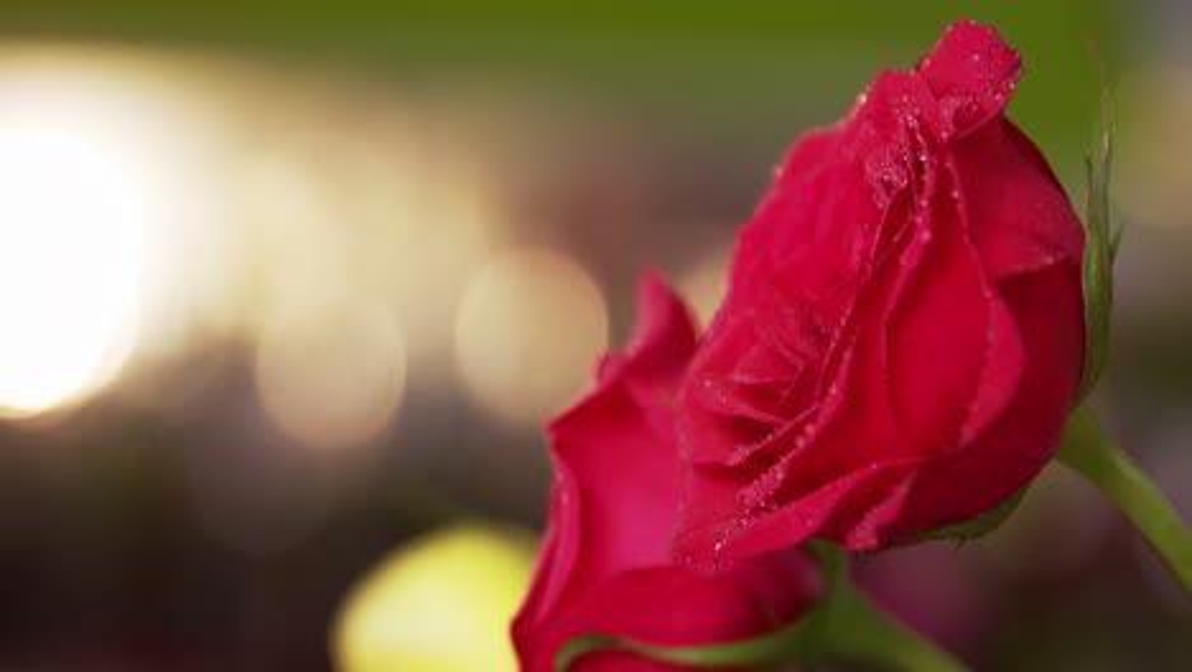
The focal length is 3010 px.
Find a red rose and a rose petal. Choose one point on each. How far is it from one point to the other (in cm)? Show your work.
Red rose: pixel (887, 324), depth: about 32.4 cm
Rose petal: pixel (1020, 418), depth: about 32.2 cm
Offset across the image: about 1.7 cm
Depth offset = 32.4 - 32.2 = 0.2 cm
Straight-line distance = sqrt(offset across the image^2 + depth offset^2) = sqrt(1.7^2 + 0.2^2) = 1.7 cm
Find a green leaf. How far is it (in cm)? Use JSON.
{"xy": [1099, 255], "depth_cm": 33.8}
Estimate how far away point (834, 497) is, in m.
0.321
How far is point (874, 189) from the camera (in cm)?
33.6
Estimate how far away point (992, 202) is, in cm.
32.5
